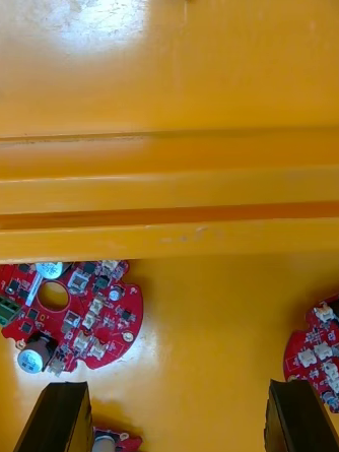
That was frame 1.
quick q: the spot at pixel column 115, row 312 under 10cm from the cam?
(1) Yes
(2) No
(2) No

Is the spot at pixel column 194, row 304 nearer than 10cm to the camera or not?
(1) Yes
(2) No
(2) No

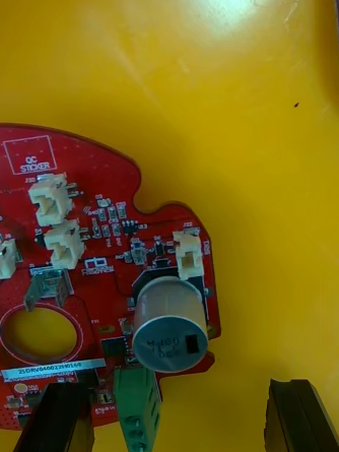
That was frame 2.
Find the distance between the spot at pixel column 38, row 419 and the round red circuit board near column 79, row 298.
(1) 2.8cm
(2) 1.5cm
(1) 2.8cm

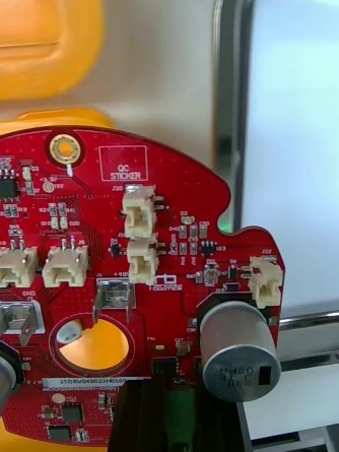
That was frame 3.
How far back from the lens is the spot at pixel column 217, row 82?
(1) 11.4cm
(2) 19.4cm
(2) 19.4cm

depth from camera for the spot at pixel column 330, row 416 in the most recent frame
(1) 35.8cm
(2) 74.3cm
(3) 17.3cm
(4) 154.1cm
(1) 35.8cm

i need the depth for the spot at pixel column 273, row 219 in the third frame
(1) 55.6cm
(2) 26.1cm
(2) 26.1cm

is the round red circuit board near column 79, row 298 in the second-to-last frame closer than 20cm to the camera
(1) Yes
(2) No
(1) Yes

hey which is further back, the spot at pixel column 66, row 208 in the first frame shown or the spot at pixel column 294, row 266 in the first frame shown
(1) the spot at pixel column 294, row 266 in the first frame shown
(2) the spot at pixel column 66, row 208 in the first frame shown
(1) the spot at pixel column 294, row 266 in the first frame shown

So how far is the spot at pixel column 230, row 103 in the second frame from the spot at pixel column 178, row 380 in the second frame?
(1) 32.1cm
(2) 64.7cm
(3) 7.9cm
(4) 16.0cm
(3) 7.9cm

